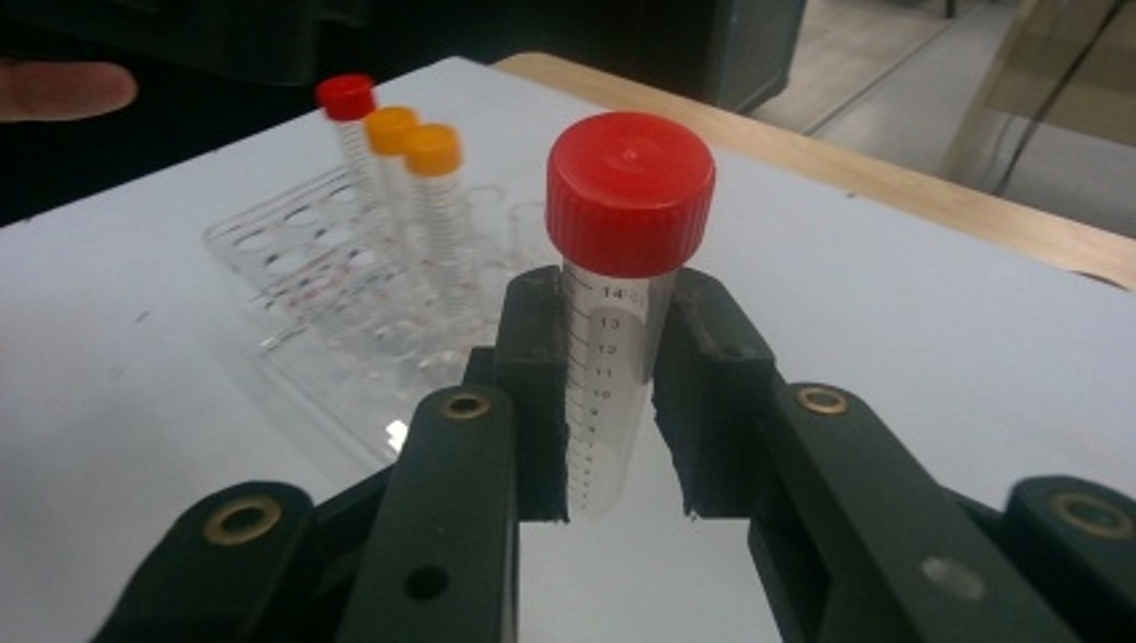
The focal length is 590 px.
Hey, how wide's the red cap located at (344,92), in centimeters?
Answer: 2.1 cm
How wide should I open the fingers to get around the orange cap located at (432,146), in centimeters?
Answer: 1.9 cm
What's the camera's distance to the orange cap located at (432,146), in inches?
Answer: 7.9 in
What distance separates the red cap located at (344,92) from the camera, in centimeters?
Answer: 22.1 cm
